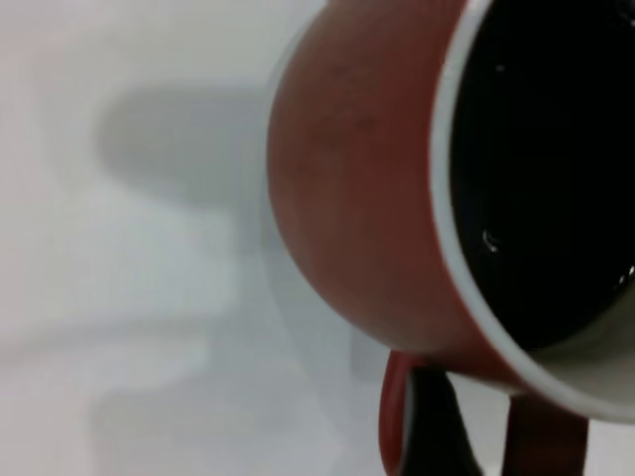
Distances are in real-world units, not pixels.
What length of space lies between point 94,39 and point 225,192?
47mm

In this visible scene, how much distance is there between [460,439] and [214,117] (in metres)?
0.099

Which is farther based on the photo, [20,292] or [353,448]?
[353,448]

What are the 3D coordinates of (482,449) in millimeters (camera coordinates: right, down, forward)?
(55, 67, 197)

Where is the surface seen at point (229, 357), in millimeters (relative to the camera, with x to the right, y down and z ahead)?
(-22, 31, 165)

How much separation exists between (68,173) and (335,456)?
0.108m

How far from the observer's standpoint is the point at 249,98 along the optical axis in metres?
0.156

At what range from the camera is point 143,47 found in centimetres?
14.7

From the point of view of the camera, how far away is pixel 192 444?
0.543 ft

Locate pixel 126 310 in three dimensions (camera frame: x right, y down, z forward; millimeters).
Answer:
(-47, 17, 155)

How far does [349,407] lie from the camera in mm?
178

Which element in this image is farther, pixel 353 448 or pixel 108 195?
pixel 353 448

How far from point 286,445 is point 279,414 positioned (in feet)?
0.033

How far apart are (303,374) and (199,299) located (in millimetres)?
37

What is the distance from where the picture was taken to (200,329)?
161mm

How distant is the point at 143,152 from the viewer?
15.0 centimetres

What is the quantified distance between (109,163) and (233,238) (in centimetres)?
3.6

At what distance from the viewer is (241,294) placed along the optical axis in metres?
0.163

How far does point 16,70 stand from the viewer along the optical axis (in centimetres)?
13.9

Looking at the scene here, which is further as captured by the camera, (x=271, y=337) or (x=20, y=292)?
(x=271, y=337)

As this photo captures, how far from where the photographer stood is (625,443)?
8.40 inches
